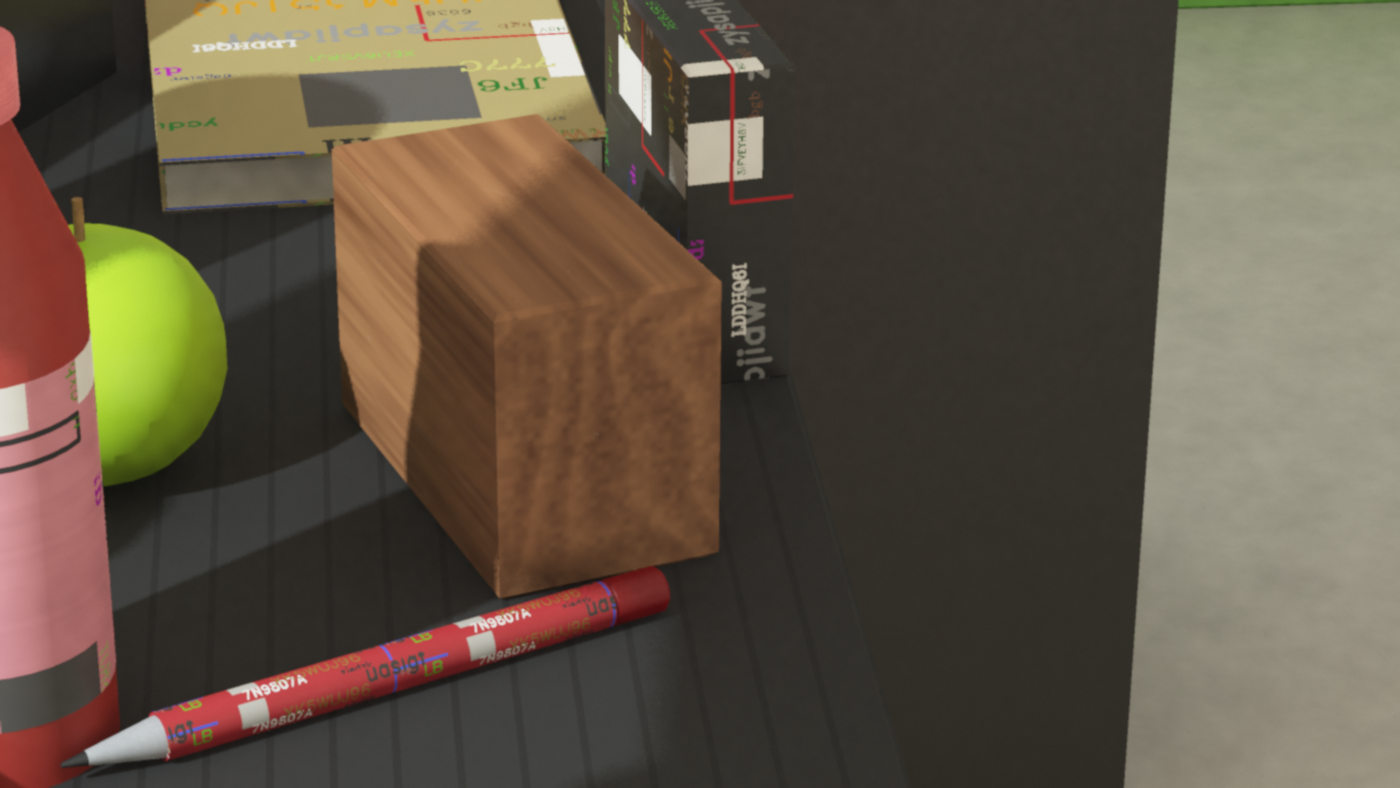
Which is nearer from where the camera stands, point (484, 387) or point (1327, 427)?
point (484, 387)

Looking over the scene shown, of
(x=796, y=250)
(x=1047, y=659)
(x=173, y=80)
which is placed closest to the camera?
(x=173, y=80)

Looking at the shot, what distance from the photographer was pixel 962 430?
2.267 meters

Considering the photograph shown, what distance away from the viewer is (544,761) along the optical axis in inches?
29.13

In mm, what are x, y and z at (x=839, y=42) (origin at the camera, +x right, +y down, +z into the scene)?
(83, -210, 2142)

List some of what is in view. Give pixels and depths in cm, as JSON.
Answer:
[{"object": "block", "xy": [529, 352], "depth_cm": 77.5}, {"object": "box", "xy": [710, 156], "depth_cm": 86.9}]

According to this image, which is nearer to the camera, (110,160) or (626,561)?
(626,561)

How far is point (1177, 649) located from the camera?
260.4 centimetres

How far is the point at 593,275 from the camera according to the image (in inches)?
31.00

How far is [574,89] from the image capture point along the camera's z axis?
3.396 feet

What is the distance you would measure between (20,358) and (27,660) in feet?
0.216

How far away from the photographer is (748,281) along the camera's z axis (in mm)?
887

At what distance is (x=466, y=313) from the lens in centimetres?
78.4

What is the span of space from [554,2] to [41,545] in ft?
1.409

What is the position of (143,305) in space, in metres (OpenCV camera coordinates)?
(-0.127, -0.020, 0.818)

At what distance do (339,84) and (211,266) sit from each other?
0.098 meters

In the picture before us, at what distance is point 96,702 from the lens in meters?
0.733

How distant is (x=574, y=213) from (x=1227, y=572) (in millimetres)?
1944
